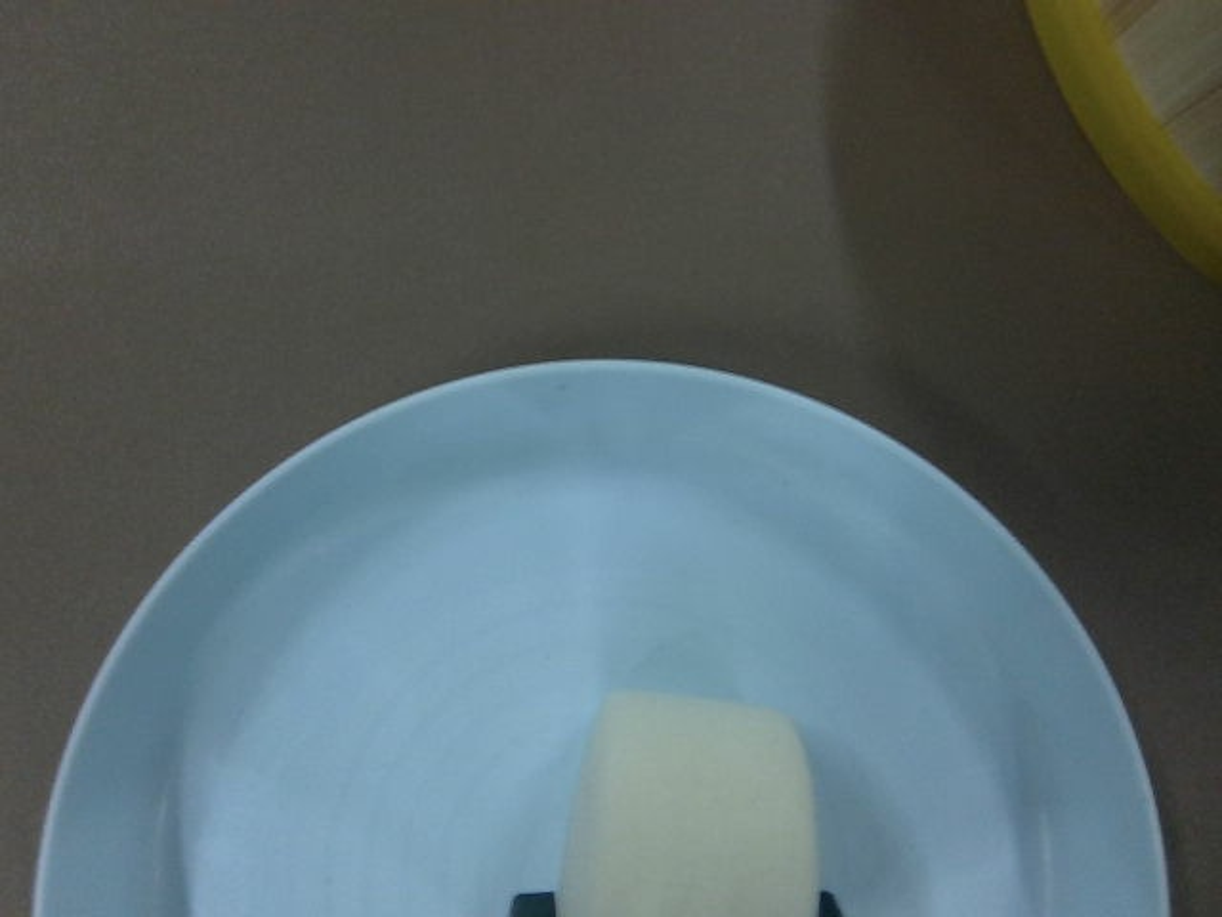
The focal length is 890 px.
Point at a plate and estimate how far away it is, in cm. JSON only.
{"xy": [571, 553], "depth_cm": 16.8}
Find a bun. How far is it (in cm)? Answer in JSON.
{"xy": [692, 803], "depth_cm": 13.1}
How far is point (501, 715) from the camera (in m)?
0.166
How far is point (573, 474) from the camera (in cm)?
16.7
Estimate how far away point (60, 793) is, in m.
0.143
